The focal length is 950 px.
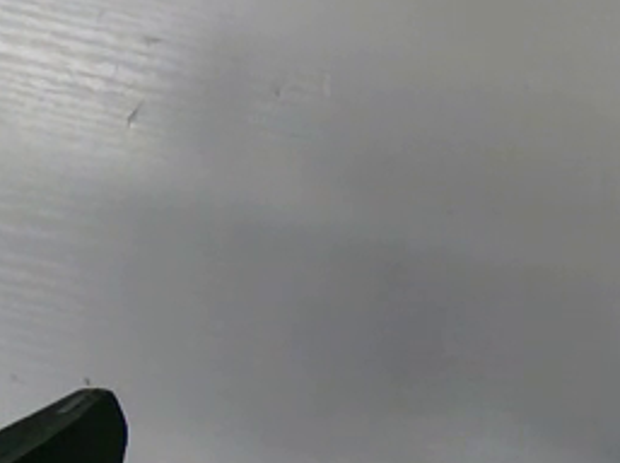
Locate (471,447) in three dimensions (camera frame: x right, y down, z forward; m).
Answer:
(0.065, 0.087, 0.372)

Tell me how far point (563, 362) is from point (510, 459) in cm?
4.5

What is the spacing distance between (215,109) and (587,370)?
0.18 metres

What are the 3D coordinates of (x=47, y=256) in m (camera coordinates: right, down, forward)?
(-0.092, 0.010, 0.345)

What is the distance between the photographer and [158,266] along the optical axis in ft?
1.15

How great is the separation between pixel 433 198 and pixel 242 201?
0.07 meters

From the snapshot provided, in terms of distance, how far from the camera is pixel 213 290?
353 millimetres

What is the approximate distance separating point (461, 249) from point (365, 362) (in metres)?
0.06

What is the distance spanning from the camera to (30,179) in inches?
13.41

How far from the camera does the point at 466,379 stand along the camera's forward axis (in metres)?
0.37

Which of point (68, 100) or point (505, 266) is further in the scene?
point (505, 266)

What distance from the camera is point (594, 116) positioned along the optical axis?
14.17 inches

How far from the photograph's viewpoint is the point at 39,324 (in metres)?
0.35

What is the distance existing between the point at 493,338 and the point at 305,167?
10.0cm

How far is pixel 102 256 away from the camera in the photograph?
1.138 ft

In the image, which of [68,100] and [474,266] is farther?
[474,266]

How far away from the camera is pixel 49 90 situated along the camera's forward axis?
0.34 metres

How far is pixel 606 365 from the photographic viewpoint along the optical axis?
1.228ft

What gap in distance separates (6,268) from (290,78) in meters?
0.12

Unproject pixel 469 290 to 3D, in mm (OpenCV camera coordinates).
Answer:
(62, 23, 363)
